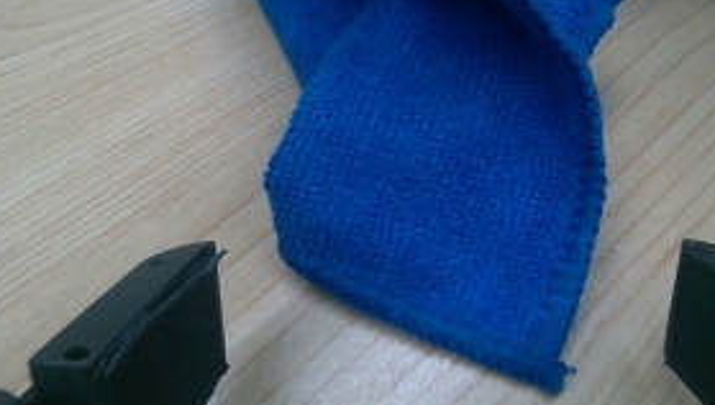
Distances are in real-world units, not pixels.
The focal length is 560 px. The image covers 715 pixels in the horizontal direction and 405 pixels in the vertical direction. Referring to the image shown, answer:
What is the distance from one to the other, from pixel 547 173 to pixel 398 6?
5.4 centimetres

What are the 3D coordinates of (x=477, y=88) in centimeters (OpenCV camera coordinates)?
(2.8, -2.6, 13.0)

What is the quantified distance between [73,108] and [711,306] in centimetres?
15.3

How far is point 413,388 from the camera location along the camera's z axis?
4.19 inches

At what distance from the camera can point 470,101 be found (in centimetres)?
12.9

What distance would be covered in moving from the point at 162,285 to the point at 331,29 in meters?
0.091

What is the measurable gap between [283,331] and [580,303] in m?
0.062

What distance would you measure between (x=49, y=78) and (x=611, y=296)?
15.6 centimetres

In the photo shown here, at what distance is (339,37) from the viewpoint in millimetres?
139

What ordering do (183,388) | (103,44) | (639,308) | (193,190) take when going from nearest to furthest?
1. (183,388)
2. (639,308)
3. (193,190)
4. (103,44)

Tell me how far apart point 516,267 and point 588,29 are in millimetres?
65

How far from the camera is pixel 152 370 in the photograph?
0.226 ft

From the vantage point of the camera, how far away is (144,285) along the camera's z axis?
75mm

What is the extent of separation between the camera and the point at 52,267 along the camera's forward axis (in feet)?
0.419

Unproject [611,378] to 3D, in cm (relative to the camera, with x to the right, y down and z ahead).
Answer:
(5.0, 3.4, 10.4)

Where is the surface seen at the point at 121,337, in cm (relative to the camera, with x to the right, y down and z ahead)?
(-2.7, 1.6, 6.5)

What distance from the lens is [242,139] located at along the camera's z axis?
143 mm

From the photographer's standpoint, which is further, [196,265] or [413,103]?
[413,103]

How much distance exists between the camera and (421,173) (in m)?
0.121

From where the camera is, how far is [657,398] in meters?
0.101

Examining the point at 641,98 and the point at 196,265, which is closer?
the point at 196,265

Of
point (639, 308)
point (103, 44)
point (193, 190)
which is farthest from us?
point (103, 44)

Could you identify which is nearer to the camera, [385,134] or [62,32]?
[385,134]
